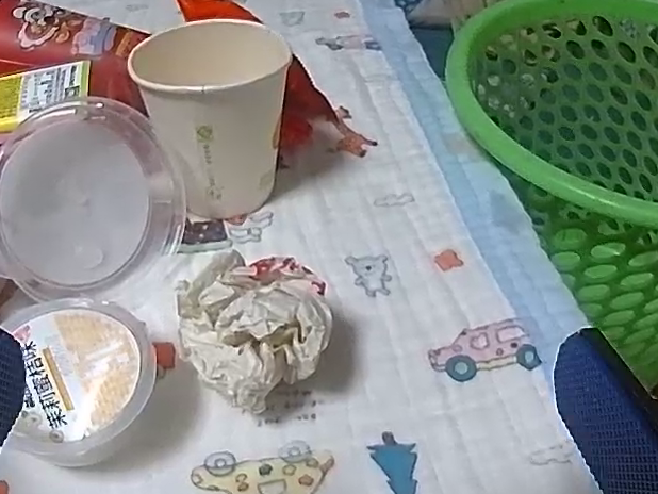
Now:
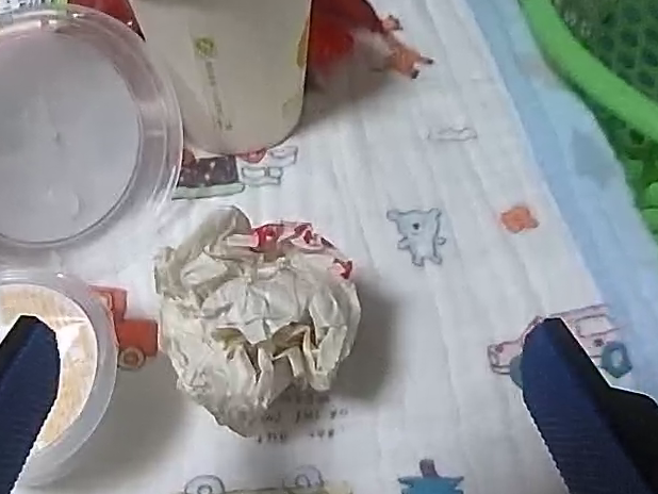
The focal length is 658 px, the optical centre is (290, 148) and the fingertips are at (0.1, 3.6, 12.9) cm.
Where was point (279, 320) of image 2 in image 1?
[277, 322]
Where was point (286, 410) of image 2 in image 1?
[278, 402]
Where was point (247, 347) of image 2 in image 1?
[254, 343]
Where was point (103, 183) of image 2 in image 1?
[120, 240]
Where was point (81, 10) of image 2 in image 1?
[101, 101]
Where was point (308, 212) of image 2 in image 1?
[283, 260]
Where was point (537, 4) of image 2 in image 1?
[461, 93]
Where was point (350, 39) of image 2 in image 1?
[309, 127]
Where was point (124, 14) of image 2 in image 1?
[135, 104]
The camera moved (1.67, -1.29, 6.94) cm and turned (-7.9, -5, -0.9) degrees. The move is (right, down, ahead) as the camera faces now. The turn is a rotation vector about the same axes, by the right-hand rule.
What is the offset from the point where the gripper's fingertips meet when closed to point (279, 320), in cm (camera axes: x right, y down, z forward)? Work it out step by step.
Same point in image 1: (277, 322)
Lens distortion: small
Corrected for the turn = (277, 322) rotated by (7.9, 5, 0.9) degrees = (332, 228)
Disparity in y = 228 - 320 = -92 px
Pixels from centre = 228 - 148 = 80 px
Depth = (focal length * move down - pixels from centre * move ahead) / disparity = (658 * (-1.29) - 80 * 6.94) / (-92) = (-848.82 - 555.2) / (-92) = -1404.02 / (-92) = 15.3 cm
Right of the camera = (x - centre x) * depth / focal length = (279 - 290) * 15.3 / 658 = -0.3 cm
Down from the camera = (y - centre y) * depth / focal length = (320 - 148) * 15.3 / 658 = 4.0 cm
From the fingertips = (right, down, depth) - fingertips = (-0.3, 4.0, 15.3) - (0.1, 3.6, 12.9) = (-0.4, 0.4, 2.4) cm
Between the fingers? no
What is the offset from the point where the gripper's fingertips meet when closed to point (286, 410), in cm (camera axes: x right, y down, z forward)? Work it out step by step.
Same point in image 1: (278, 402)
Lens distortion: large, but it mostly cancels out here
Corrected for the turn = (278, 402) rotated by (7.9, 5, 0.9) degrees = (332, 303)
Disparity in y = 303 - 410 = -107 px
Pixels from centre = 303 - 148 = 155 px
Depth = (focal length * move down - pixels from centre * move ahead) / disparity = (658 * (-1.29) - 155 * 6.94) / (-107) = (-848.82 - 1075.7) / (-107) = -1924.52 / (-107) = 18.0 cm
Right of the camera ~ -0.1 cm
Down from the camera ~ 7.6 cm
From the fingertips = (right, down, depth) - fingertips = (-0.1, 7.6, 18.0) - (0.1, 3.6, 12.9) = (-0.2, 4.0, 5.1) cm
Between the fingers? no
